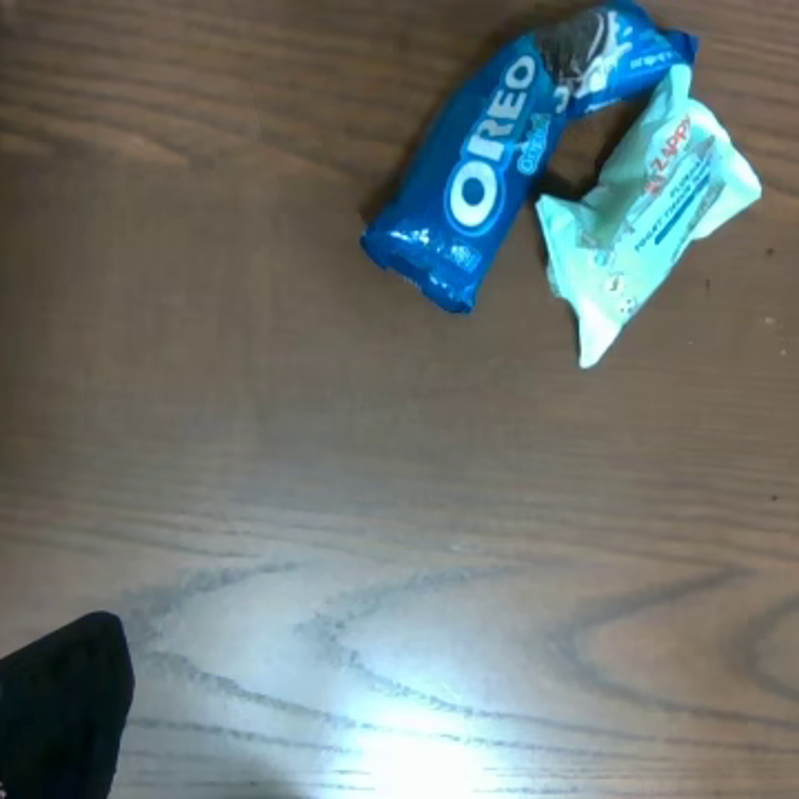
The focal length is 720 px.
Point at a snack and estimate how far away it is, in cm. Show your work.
Pixel: (678, 180)
Edge pixels: (555, 293), (721, 127)
Size in pixels = sqrt((721 - 555)^2 + (293 - 127)^2) = 235 px
True size ≈ 10.4 cm
Distance = focal length * true size / size in pixels = 720 * 10.4 / 235 = 31.9 cm
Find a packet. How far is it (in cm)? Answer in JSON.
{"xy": [600, 56], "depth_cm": 31.5}
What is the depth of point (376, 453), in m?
0.34
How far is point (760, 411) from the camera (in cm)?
36.8
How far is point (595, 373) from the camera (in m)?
0.36
